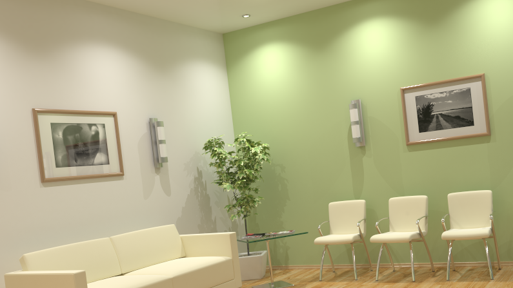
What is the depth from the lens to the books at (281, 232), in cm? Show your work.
Opposite edges: (265, 234), (294, 231)
Actual size across the line of sight ≈ 34.3 cm
Size in the image = √((294 - 265)² + (234 - 231)²) = 29 px
Focal length ≈ 570 px
Distance = focal length × actual size / size in the image = 570 × 34.3 / 29 = 674.2 cm
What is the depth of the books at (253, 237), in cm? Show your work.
Opposite edges: (238, 239), (264, 238)
Actual size across the line of sight ≈ 30.5 cm
Size in the image = √((264 - 238)² + (239 - 238)²) = 26 px
Distance = focal length × actual size / size in the image = 570 × 30.5 / 26 = 668.7 cm
